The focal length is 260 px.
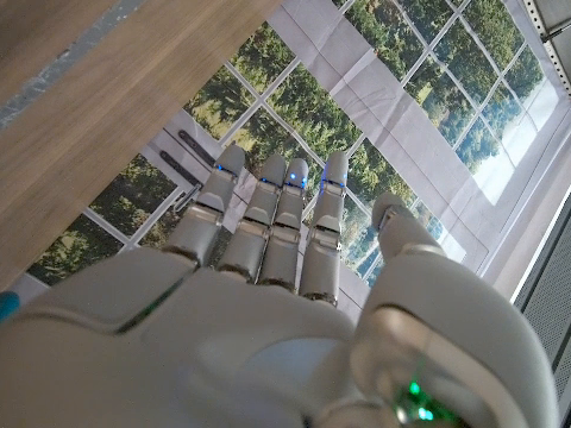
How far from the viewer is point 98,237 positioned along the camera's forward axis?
467 mm

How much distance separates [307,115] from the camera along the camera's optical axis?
0.545 meters

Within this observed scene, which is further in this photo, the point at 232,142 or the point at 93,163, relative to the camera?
the point at 232,142

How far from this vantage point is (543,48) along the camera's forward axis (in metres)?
0.686

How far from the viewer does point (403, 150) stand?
23.34 inches

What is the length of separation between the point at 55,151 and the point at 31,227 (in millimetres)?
128

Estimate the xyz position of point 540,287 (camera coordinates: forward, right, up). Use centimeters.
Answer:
(117.5, 128.7, -34.0)

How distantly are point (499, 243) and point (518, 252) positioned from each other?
78 millimetres

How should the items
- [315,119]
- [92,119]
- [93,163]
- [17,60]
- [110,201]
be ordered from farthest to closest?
1. [315,119]
2. [110,201]
3. [93,163]
4. [92,119]
5. [17,60]

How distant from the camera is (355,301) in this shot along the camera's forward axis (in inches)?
22.37

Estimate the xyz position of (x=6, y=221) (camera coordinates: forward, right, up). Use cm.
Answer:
(31.1, -28.5, -0.8)

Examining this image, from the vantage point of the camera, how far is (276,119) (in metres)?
0.534

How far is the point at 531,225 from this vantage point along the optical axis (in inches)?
26.67

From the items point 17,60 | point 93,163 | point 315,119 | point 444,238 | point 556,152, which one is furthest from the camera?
point 556,152

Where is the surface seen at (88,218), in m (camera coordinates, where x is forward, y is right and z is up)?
(0.464, -0.309, -0.007)

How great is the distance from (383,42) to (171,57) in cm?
47.3

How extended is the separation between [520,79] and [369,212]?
0.582 metres

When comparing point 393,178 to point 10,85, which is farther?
point 393,178

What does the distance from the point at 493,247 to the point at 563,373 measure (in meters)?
0.854

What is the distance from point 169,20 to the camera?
0.958 feet

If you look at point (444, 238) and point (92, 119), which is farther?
point (444, 238)

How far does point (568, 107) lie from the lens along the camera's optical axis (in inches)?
28.02

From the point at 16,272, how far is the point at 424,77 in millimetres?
823
